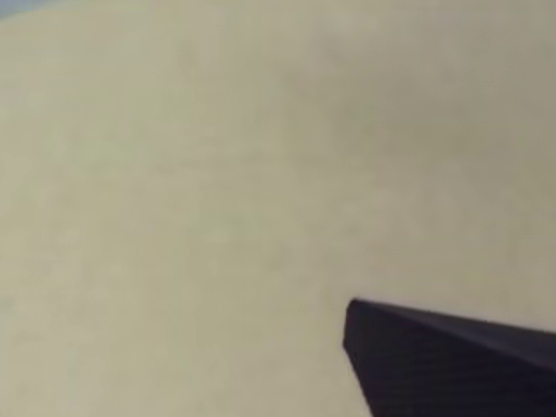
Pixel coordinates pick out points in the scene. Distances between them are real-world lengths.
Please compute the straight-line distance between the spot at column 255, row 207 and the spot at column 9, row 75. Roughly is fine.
Approx. 7 inches
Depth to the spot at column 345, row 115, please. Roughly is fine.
Approx. 13 inches
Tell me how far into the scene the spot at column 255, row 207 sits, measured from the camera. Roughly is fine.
Approx. 12 inches
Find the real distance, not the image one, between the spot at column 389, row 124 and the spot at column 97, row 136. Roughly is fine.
Approx. 6 inches
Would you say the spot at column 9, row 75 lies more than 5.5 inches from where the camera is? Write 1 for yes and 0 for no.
1
